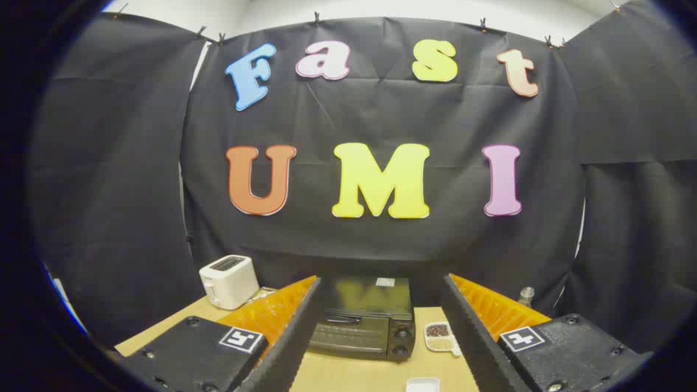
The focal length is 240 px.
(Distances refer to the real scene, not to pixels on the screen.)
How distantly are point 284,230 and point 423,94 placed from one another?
86.0cm

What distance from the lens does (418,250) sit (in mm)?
865

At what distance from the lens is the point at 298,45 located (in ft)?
3.073

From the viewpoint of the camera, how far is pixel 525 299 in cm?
45.8

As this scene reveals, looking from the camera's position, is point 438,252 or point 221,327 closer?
point 221,327

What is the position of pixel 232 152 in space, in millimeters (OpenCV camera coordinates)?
(-533, -218, 977)

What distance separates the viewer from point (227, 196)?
38.42 inches

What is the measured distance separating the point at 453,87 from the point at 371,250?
847mm

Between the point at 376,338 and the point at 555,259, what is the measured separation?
2.930 ft

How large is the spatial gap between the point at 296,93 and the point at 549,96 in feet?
3.819

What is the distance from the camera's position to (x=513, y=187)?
0.777 m

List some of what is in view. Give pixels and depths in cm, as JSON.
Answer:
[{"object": "closed toaster oven", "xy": [364, 324], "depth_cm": 46.8}]

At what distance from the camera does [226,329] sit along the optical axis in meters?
0.074

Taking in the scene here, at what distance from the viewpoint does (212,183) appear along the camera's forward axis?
0.971 metres

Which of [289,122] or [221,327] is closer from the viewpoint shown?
[221,327]

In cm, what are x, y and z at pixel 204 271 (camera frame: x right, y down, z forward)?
(-52.2, 30.4, 68.3)

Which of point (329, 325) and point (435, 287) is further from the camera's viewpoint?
point (435, 287)

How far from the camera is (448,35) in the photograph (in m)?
0.814
